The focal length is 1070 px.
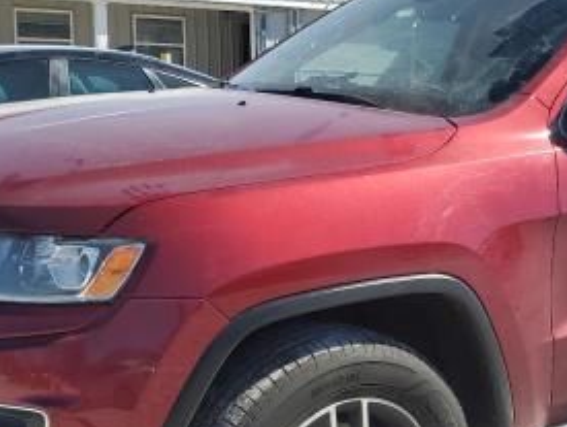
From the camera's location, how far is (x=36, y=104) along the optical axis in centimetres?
366

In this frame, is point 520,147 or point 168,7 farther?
point 168,7

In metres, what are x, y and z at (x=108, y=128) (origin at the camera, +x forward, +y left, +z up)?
(3.01, 0.47, 0.23)

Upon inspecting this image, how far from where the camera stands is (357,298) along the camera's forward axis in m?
2.69

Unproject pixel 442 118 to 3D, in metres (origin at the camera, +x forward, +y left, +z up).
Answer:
(3.05, -0.45, 0.27)

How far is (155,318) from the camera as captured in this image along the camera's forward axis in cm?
246

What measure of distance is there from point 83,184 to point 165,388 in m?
0.52

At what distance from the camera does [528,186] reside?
9.63 feet

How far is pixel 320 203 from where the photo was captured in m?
2.64

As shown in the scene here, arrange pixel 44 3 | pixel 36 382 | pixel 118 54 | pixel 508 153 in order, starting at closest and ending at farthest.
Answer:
pixel 36 382 → pixel 508 153 → pixel 118 54 → pixel 44 3

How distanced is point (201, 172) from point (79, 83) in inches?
272

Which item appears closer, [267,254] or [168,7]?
[267,254]

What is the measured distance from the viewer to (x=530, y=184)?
2.94 meters

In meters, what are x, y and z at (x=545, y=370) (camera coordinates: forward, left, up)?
(3.02, -0.76, -0.45)

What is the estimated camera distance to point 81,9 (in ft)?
71.4

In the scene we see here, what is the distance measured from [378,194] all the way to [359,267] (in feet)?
0.63

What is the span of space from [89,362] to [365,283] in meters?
0.71

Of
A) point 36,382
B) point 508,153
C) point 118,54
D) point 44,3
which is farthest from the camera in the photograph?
point 44,3

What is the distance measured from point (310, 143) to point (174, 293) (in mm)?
579

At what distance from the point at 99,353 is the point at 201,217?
38cm

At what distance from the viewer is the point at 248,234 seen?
254cm

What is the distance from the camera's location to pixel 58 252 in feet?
8.23

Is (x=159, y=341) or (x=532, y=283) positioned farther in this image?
(x=532, y=283)
